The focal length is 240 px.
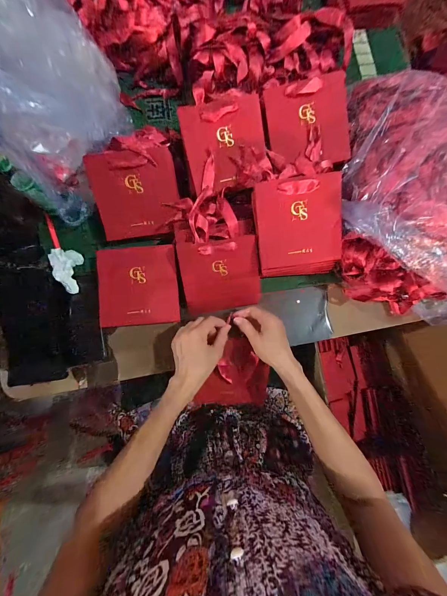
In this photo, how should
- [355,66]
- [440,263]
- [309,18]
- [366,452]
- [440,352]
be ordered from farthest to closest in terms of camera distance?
[366,452] → [440,352] → [355,66] → [309,18] → [440,263]

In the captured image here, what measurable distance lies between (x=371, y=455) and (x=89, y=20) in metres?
1.220

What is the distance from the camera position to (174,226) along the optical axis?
430mm

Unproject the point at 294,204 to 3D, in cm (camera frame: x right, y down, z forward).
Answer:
(11.7, -15.4, 39.7)

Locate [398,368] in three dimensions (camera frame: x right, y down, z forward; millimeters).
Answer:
(546, 221, 757)

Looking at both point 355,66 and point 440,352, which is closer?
point 355,66

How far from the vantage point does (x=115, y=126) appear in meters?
0.402

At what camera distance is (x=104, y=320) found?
41.9 cm

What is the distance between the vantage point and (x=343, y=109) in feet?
1.394

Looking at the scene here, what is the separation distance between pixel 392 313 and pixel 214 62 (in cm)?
58.9

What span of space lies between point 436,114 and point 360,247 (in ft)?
0.773

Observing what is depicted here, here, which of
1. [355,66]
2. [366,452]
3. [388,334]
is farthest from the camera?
[388,334]

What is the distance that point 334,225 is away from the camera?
0.401m

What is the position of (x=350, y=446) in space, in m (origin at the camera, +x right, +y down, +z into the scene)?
(0.185, 0.216, 0.353)

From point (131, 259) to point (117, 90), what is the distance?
0.319m

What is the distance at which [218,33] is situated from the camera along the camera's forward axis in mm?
431

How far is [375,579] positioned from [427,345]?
611mm

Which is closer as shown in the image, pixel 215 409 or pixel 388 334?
pixel 215 409

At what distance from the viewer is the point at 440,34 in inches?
23.09

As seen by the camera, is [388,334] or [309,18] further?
[388,334]

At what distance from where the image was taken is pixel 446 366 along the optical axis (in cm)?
62.3

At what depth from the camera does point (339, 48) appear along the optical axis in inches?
18.48

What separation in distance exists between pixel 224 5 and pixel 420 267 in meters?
0.710
